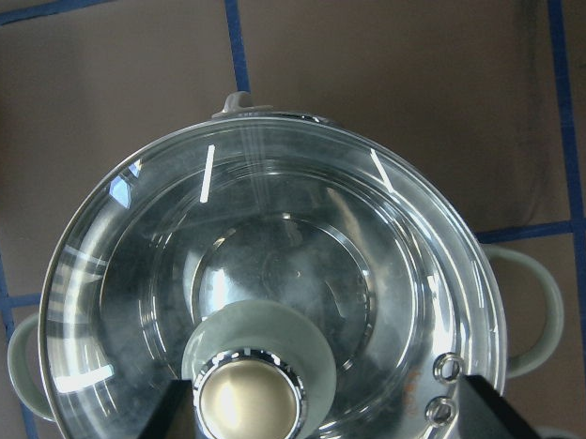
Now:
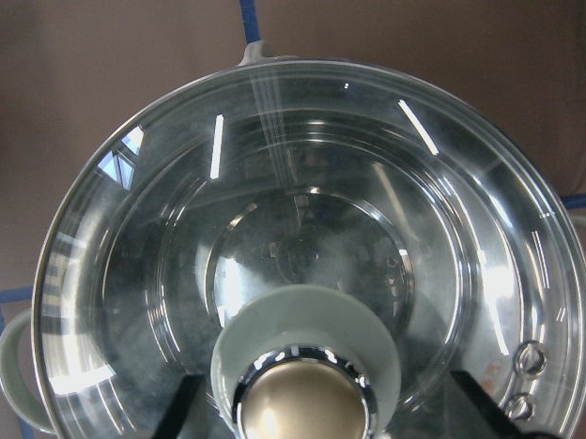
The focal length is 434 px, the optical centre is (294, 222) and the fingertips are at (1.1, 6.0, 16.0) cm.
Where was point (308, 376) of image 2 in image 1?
[256, 373]
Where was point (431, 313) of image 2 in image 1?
[392, 328]
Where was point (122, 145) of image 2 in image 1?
[123, 174]
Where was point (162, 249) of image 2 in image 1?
[156, 262]
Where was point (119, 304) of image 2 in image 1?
[116, 312]
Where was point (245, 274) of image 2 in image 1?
[228, 288]
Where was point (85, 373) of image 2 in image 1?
[84, 375]
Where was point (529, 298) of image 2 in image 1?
[458, 317]
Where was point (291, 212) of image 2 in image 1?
[269, 235]
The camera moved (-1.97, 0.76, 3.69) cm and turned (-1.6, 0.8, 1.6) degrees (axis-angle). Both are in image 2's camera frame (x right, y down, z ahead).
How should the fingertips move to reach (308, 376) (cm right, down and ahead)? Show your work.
Match in image 1: (256, 373)
Lens distortion: small
Without the rotation = (256, 373) rotated by (1.6, -0.8, -1.6) degrees = (254, 361)
Shift in x = 254 − 308 = -54 px
Pixels from centre = 254 − 294 = -40 px
Depth = (focal length × move right − pixels from centre × move ahead) ÷ shift = (434 × (-1.97) − (-40) × 3.69) ÷ (-54) = (-854.98 − (-147.6)) ÷ (-54) = -707.38 ÷ (-54) = 13.1 cm
Right of the camera = (x − centre x) × depth ÷ focal length = (308 − 294) × 13.1 ÷ 434 = 0.4 cm
Down from the camera = (y − centre y) × depth ÷ focal length = (376 − 222) × 13.1 ÷ 434 = 4.6 cm
From the fingertips = (right, down, depth) − fingertips = (0.4, 4.6, 13.1) − (1.1, 6.0, 16.0) = (-0.7, -1.4, -2.9) cm
Between the fingers? maybe
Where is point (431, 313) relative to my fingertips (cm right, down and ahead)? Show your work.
Match in image 1: (392, 328)
Lens distortion: small
Without the rotation = (392, 328) rotated by (1.6, -0.8, -1.6) degrees = (388, 312)
Shift in x = 388 − 431 = -43 px
Pixels from centre = 388 − 294 = 94 px
Depth = (focal length × move right − pixels from centre × move ahead) ÷ shift = (434 × (-1.97) − 94 × 3.69) ÷ (-43) = (-854.98 − 346.86) ÷ (-43) = -1201.84 ÷ (-43) = 27.9 cm
Right of the camera = (x − centre x) × depth ÷ focal length = (431 − 294) × 27.9 ÷ 434 = 8.8 cm
Down from the camera = (y − centre y) × depth ÷ focal length = (313 − 222) × 27.9 ÷ 434 = 5.9 cm
From the fingertips = (right, down, depth) − fingertips = (8.8, 5.9, 27.9) − (1.1, 6.0, 16.0) = (7.7, -0.1, 11.9) cm
Between the fingers? no
